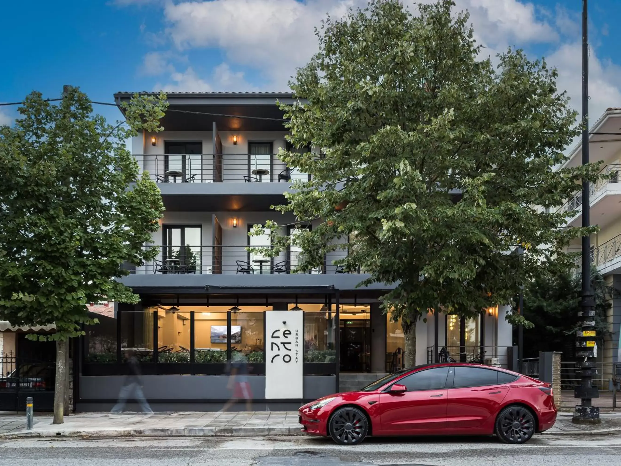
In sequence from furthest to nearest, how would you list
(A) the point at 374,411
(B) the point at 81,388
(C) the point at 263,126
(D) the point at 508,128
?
(C) the point at 263,126 → (B) the point at 81,388 → (D) the point at 508,128 → (A) the point at 374,411

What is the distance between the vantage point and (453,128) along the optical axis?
14682 millimetres

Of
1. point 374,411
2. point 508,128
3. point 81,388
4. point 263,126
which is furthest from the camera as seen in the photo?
point 263,126

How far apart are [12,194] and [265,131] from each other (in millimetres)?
10987

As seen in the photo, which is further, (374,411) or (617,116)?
(617,116)

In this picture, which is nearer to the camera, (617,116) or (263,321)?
(263,321)

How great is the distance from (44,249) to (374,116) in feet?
26.3

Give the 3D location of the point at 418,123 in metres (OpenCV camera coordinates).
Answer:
(2.49, -2.51, 15.15)

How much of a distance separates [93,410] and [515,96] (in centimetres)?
1351

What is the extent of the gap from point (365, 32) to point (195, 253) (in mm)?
10942

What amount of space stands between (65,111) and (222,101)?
7.34 metres

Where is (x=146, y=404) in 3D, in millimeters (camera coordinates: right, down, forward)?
(-4510, 4708, 17878)

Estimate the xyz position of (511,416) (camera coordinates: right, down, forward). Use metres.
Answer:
(3.69, 3.36, 12.08)

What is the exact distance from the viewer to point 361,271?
71.7ft

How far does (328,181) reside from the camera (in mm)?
16026

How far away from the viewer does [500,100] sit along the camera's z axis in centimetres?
1457

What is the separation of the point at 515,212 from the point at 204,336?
9.37 meters

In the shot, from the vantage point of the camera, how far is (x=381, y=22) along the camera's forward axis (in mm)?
14819

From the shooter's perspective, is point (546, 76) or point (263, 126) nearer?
point (546, 76)

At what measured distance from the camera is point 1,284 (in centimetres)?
1421

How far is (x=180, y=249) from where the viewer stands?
22831 mm

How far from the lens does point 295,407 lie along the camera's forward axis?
17918mm

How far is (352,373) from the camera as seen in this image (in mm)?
22857
